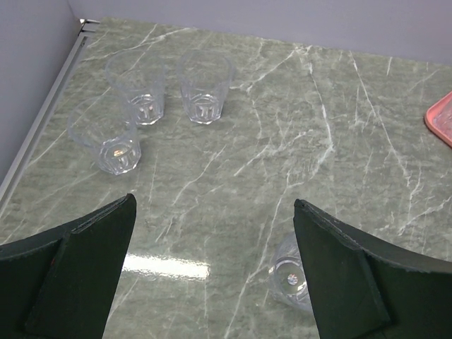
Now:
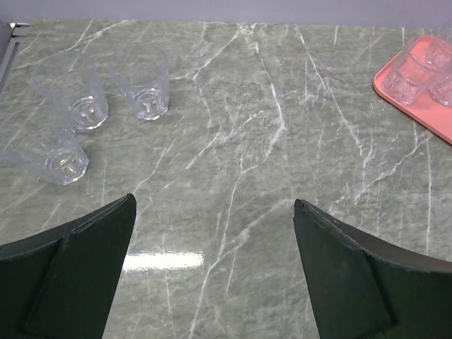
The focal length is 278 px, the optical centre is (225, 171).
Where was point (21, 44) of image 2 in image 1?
[90, 38]
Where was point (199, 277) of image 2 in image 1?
[237, 285]
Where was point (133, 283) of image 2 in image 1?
[172, 280]
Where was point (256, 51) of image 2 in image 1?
[310, 71]
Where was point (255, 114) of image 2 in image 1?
[304, 132]
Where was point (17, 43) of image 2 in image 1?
[85, 37]
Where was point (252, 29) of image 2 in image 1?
[307, 50]
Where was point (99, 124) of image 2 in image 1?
[153, 122]
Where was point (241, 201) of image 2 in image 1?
[284, 215]
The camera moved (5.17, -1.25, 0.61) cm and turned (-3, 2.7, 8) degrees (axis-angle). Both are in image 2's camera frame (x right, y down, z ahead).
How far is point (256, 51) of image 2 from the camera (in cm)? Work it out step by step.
Match in image 1: (310, 71)
Lens distortion: small
Corrected for the turn = (310, 71) rotated by (3, -2.7, -8) degrees = (282, 45)
Disparity in x = 282 − 256 = 26 px
Pixels from centre = 282 − 225 = 57 px
Depth = (focal length × move right − pixels from centre × move ahead) / disparity = (278 × 5.17 − 57 × 0.61) / 26 = (1437.26 − 34.77) / 26 = 1402.49 / 26 = 53.9 cm
